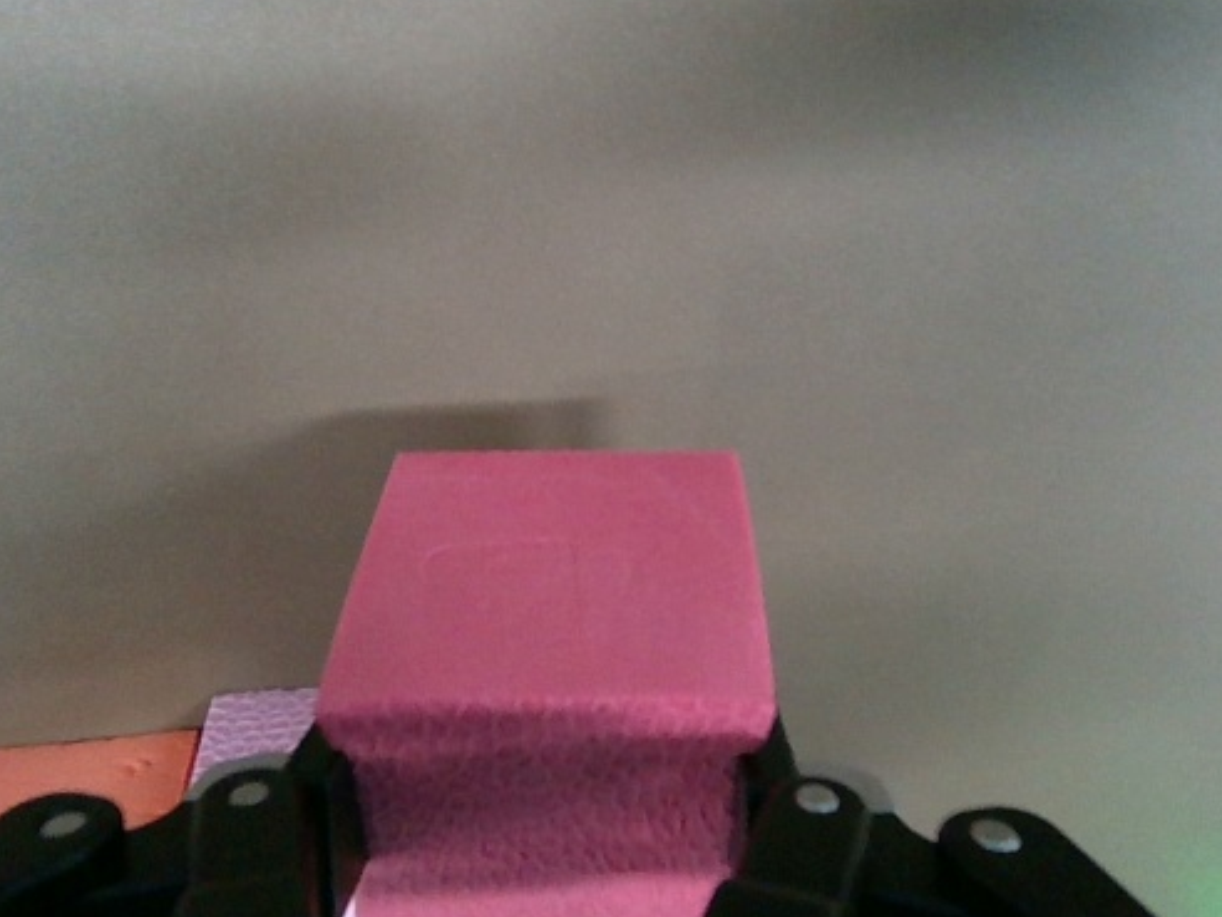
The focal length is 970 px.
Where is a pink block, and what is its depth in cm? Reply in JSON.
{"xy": [547, 694], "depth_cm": 12.3}
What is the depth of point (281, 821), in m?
0.109
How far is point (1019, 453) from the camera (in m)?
0.249
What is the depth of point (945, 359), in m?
0.233
